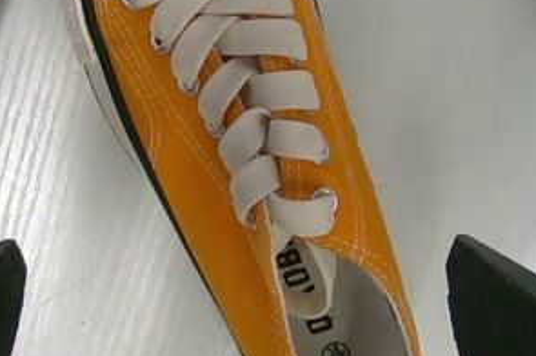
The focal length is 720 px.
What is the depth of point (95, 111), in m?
0.278
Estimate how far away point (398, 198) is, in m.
0.301
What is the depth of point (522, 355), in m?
0.107
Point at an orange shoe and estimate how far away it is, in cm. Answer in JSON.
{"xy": [197, 29], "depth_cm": 23.1}
